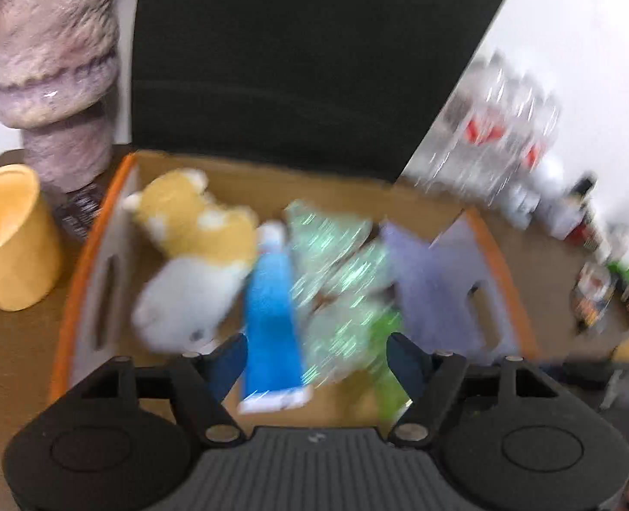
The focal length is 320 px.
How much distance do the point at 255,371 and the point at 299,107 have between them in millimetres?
196

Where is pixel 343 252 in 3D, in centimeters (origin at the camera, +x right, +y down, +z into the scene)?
(2.2, -0.3, 24.4)

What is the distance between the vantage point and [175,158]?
0.746 ft

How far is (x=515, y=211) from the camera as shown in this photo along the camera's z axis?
0.489m

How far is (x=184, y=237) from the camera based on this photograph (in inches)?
7.84

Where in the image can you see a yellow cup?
(11, 237)

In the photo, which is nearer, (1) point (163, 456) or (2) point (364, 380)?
(1) point (163, 456)

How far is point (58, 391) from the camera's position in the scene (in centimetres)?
11.0

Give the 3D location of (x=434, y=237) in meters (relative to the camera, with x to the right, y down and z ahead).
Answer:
(0.133, -0.020, 0.342)

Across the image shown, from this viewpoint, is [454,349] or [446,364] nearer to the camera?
[446,364]

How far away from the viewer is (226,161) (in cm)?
24.0

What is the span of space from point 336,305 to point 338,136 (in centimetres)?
14.1

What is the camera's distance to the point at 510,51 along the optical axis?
296 mm

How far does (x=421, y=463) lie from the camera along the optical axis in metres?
0.049

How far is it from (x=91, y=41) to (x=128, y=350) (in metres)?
0.237

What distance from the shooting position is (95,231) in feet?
0.554

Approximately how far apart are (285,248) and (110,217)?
0.134m

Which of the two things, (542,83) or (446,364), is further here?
(542,83)
